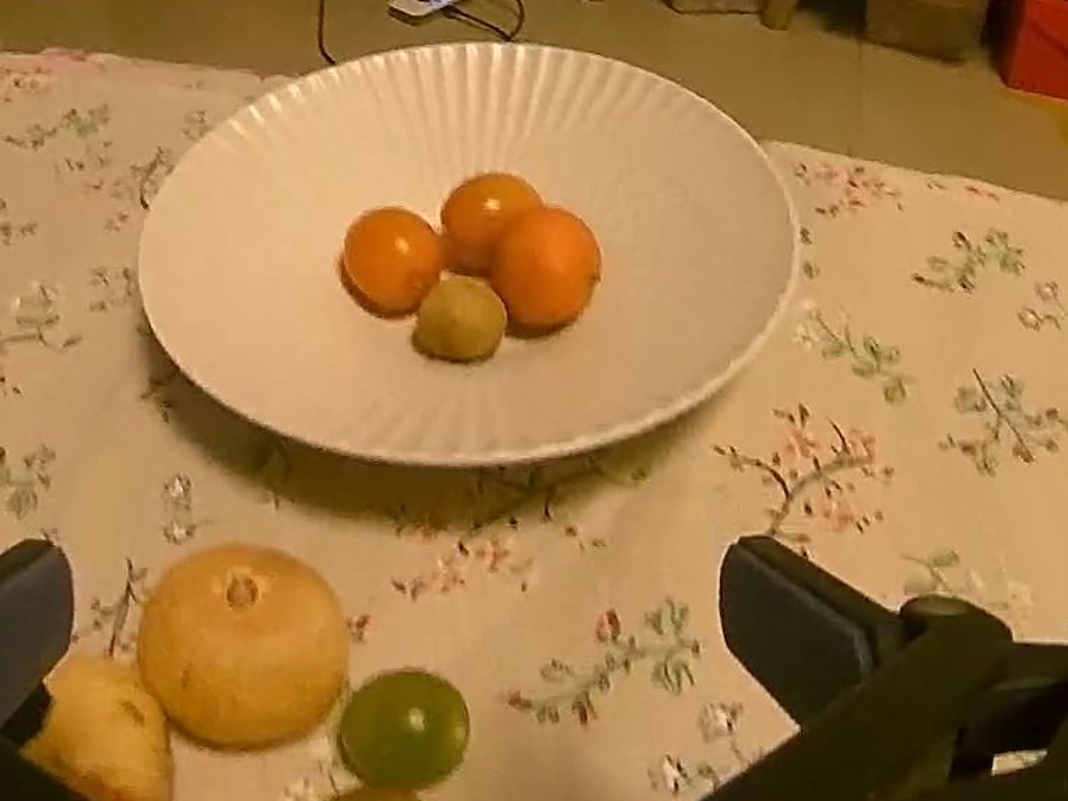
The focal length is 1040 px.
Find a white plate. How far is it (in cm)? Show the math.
Position in the image: (687, 208)
Opposite edges: (140, 255), (797, 255)
Size in pixels = 797 − 140 = 657 px
Real size ≈ 20.9 cm
Depth = focal length × real size / size in pixels = 1040 × 20.9 / 657 = 33.1 cm
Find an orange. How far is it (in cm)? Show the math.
Position in the image: (547, 264)
Opposite edges: (520, 217), (574, 318)
Size in pixels = √((574 − 520)² + (318 − 217)²) = 115 px
Real size ≈ 3.6 cm
Depth = focal length × real size / size in pixels = 1040 × 3.6 / 115 = 32.6 cm
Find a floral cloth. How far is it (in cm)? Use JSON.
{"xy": [1060, 417], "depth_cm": 28.9}
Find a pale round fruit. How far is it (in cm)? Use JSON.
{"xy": [245, 638], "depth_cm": 22.9}
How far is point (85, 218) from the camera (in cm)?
41.5
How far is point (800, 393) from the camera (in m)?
0.311
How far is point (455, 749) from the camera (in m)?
0.227
